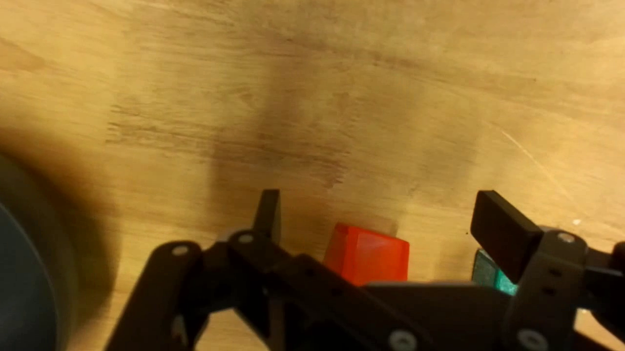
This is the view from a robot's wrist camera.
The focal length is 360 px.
Query: What distance is pixel (341, 124) from the camera at? A rough figure will do. Spell it out.
Result: twenty-one centimetres
Query: How far into the scene is pixel (347, 113), counting from the camera? A rough figure will do. Spell it out.
Result: twenty-one centimetres
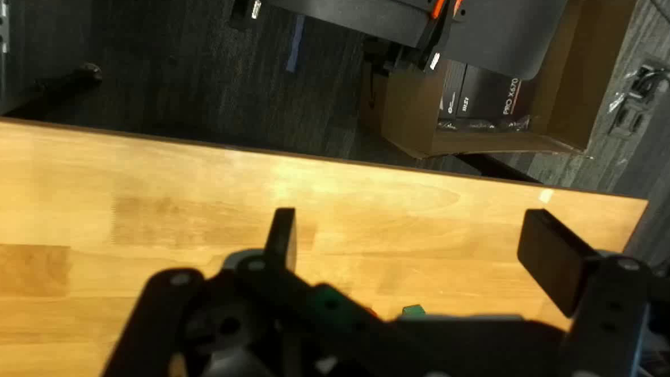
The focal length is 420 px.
Query: What distance is pixel (639, 345) from the camera at? A rough figure will do. Spell it out.
Result: eight centimetres
Query: How far into the scene is pixel (235, 139), counting from the camera? A rough figure will do. Spell it out.
Result: one hundred twenty-nine centimetres
